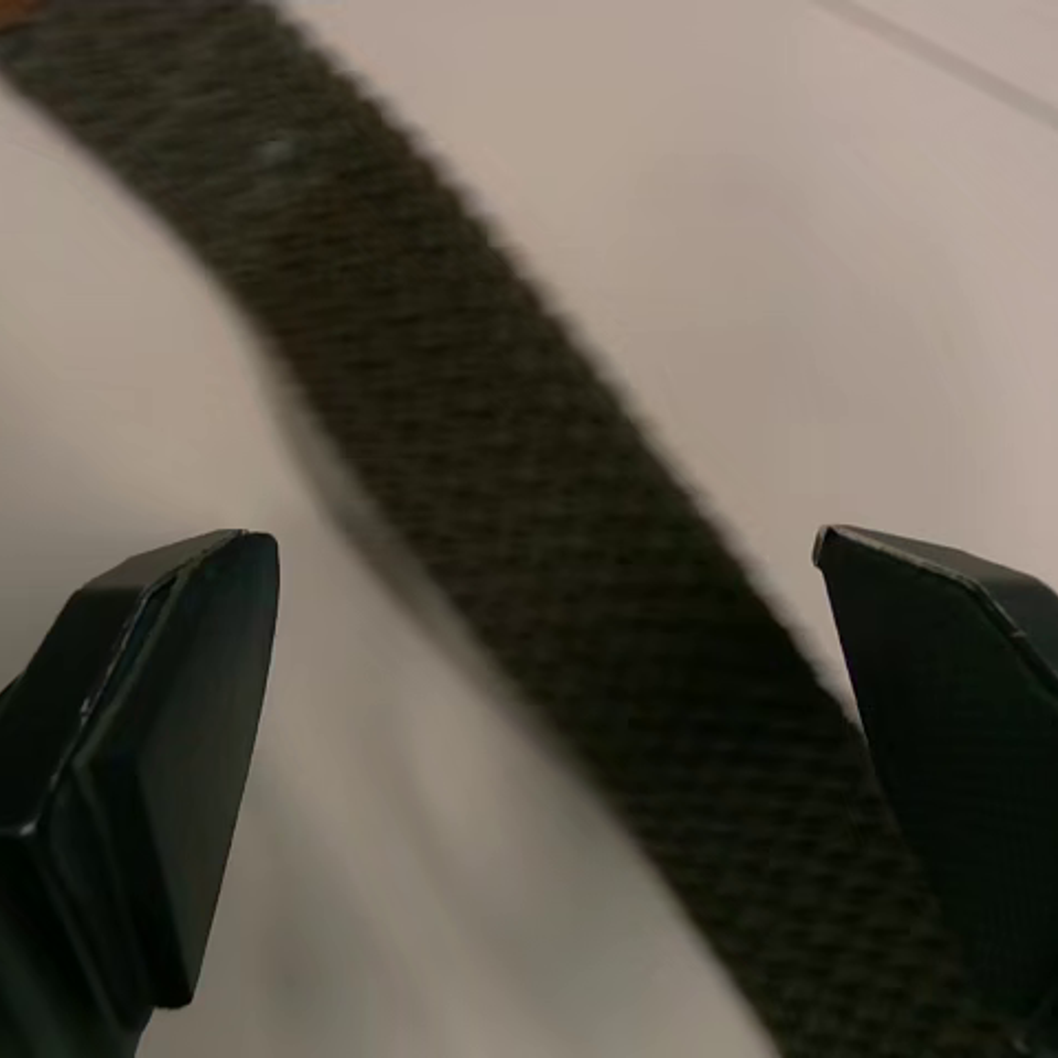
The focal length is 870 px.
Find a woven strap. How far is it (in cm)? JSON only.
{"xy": [494, 450], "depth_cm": 10.6}
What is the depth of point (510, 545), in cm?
10.5
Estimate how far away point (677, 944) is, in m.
0.099
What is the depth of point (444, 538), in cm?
10.6
